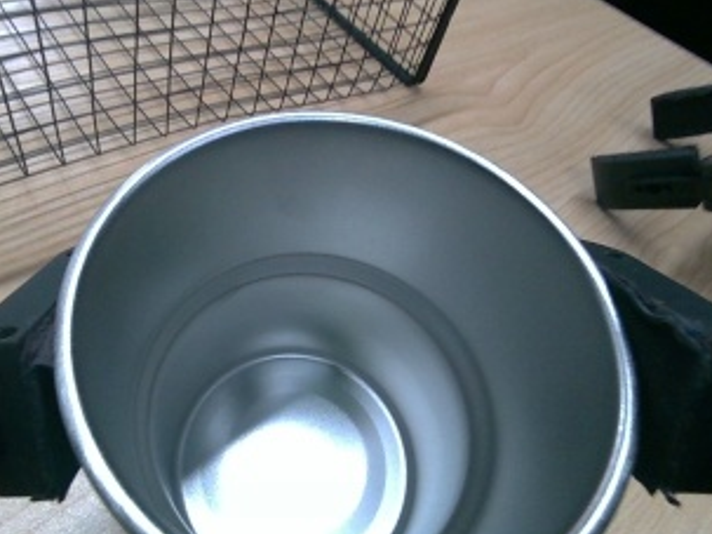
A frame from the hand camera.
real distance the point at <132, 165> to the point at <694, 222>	25.2 cm.
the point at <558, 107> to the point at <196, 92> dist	19.3 cm.
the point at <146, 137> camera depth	20.0 cm.
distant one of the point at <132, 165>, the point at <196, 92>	The point at <196, 92>.
